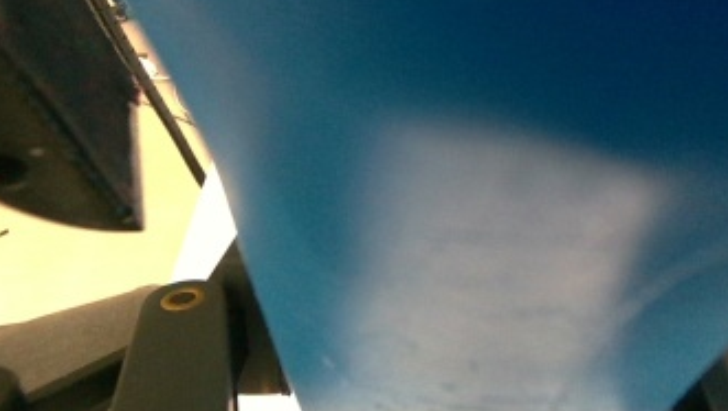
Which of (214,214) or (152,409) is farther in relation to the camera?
(214,214)

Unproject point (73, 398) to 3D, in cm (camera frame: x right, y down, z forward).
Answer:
(-4.1, 2.7, 7.0)

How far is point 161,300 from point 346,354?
0.032 m

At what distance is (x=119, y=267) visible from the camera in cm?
121.5

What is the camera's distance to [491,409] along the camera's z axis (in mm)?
71

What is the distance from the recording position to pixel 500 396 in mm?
68

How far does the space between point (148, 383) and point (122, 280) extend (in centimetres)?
126.6

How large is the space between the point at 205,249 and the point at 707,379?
1.084 feet

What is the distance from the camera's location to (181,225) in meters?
1.295

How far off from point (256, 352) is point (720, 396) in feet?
0.227

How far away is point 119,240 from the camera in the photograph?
1273 mm

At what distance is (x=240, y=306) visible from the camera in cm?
8.4

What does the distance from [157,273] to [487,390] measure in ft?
4.105

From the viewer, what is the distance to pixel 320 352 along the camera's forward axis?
72 mm

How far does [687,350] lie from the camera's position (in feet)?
0.202

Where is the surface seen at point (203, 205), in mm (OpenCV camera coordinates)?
(-126, 0, 381)

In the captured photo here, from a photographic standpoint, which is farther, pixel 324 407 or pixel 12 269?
pixel 12 269

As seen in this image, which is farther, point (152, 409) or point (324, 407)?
point (324, 407)

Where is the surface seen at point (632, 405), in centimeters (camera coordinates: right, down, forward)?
(4.1, 3.0, 7.2)

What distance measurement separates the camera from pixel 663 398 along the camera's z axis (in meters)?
0.072

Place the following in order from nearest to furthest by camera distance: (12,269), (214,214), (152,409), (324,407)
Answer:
(152,409), (324,407), (214,214), (12,269)

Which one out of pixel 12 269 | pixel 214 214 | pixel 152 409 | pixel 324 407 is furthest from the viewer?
pixel 12 269

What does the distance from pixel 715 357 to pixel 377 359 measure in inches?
1.82
